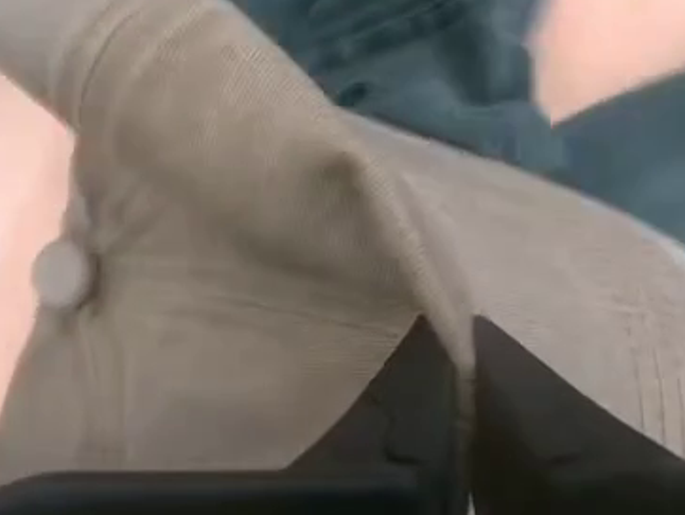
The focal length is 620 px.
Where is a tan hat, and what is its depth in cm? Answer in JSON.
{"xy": [279, 228], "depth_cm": 14.1}
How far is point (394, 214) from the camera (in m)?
0.13
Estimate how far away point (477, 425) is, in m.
0.08
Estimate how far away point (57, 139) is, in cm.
21.9
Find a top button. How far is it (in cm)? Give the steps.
Position in the image: (65, 264)
Endpoints: (63, 239), (63, 309)
Size in the image = 309 − 239 = 70 px
Actual size ≈ 2.0 cm
Depth = focal length × actual size / size in the image = 620 × 2.0 / 70 = 17.7 cm
